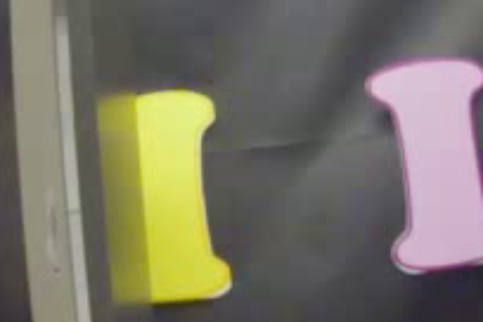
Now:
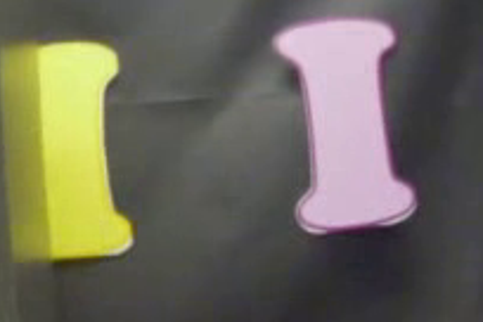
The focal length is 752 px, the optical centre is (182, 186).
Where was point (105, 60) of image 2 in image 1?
[201, 108]
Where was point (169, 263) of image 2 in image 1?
[268, 306]
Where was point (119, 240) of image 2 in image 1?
[218, 283]
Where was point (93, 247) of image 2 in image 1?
[193, 290]
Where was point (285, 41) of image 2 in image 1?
[377, 84]
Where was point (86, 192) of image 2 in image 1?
[185, 237]
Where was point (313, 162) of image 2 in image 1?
[409, 202]
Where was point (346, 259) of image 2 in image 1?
[444, 297]
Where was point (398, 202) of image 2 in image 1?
out of view
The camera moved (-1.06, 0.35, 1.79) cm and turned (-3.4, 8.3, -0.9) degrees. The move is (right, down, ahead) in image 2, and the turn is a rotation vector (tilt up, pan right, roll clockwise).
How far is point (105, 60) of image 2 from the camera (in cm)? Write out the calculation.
Same point in image 1: (201, 108)
Lens distortion: too large to triangulate
Estimated depth ≈ 81.4 cm
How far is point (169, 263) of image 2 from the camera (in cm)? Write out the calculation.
Same point in image 1: (268, 306)
Lens distortion: too large to triangulate
Estimated depth ≈ 81.6 cm
